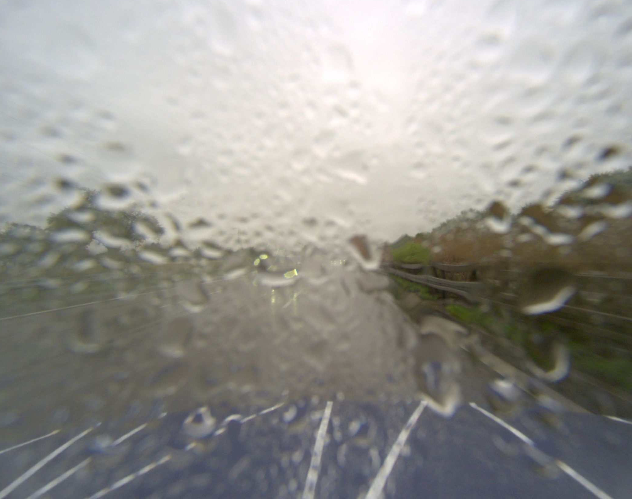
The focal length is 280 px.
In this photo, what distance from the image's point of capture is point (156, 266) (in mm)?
29286

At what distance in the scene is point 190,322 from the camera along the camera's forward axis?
25.3ft

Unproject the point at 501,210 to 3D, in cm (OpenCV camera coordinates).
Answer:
(3755, -779, 5405)

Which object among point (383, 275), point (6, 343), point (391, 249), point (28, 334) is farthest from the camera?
point (391, 249)

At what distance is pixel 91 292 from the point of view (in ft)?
54.6

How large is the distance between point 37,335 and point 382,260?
20.4 m

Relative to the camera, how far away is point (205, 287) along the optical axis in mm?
18426

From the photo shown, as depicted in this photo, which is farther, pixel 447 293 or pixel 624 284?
pixel 447 293

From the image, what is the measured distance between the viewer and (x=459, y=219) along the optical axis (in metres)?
66.1

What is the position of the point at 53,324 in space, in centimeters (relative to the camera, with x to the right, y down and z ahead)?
(-706, 207, 787)

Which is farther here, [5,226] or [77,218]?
[77,218]

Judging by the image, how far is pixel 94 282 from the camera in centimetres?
1708

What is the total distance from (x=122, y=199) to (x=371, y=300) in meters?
54.9

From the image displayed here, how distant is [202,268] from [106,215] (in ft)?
70.1

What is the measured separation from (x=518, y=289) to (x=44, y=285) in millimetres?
23007

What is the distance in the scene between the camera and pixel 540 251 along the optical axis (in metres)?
5.85

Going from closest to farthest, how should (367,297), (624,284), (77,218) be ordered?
(624,284)
(367,297)
(77,218)

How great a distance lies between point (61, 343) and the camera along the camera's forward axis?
6.21 meters

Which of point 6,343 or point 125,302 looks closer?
point 6,343

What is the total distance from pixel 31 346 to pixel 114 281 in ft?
47.1

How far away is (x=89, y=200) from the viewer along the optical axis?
4707cm

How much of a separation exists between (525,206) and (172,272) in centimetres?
5671

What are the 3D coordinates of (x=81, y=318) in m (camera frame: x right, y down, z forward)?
(-7.14, 2.13, 8.87)
